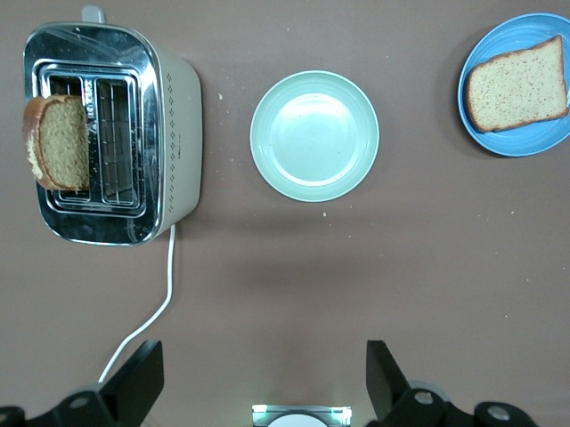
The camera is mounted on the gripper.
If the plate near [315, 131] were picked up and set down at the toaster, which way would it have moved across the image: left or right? left
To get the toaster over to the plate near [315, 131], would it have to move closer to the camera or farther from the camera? farther
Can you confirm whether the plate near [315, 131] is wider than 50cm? Nope
